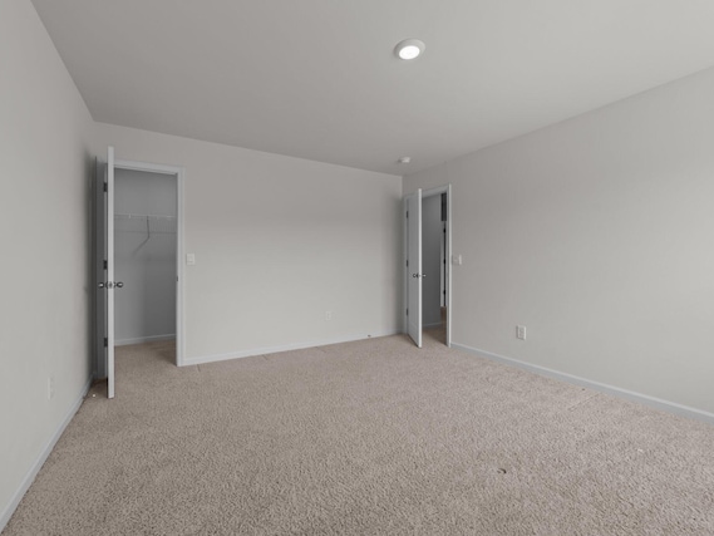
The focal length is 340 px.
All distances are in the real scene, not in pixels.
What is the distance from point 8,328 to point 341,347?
3292 mm

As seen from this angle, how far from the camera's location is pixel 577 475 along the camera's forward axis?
1.79m

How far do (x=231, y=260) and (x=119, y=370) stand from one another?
5.08ft

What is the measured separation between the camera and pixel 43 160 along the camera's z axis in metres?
1.80

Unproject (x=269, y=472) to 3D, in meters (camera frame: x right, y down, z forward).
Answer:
(-0.46, 1.07, 1.75)

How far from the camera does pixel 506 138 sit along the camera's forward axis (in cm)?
360

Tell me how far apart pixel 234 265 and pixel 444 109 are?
270 cm

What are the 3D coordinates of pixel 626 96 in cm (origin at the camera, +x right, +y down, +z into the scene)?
(211, -135, 270)

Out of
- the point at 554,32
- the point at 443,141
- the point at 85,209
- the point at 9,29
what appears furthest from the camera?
the point at 443,141

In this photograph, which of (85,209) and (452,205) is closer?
(85,209)

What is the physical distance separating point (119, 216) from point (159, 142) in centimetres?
163

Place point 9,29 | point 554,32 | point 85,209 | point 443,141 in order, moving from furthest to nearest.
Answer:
1. point 443,141
2. point 85,209
3. point 554,32
4. point 9,29

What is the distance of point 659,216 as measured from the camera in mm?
2593

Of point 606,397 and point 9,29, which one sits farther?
point 606,397

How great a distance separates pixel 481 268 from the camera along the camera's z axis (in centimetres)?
398

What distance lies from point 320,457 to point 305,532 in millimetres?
528

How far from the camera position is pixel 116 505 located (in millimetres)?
1495

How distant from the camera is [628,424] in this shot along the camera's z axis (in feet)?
7.74

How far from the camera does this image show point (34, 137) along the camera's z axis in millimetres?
1684

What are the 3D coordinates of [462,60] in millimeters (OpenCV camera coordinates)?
(680, -1348, 2211)

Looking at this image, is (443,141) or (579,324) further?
(443,141)

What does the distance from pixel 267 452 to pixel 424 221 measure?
15.2 feet

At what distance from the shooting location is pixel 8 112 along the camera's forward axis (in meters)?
1.41
